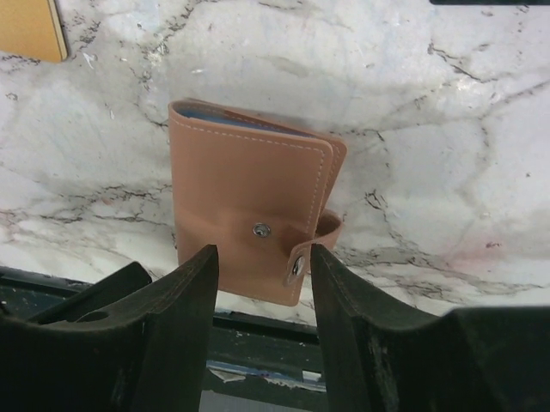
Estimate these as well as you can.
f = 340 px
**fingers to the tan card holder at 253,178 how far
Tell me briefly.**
I estimate 3.3 centimeters.

